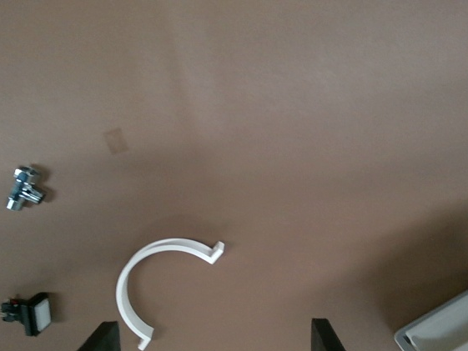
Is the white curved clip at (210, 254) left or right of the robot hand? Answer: Left
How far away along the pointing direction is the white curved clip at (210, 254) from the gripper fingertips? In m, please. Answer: 0.269m
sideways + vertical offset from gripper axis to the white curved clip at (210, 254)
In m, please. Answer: Left: 0.027m / down: 0.030m
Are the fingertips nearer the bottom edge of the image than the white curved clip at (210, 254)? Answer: Yes
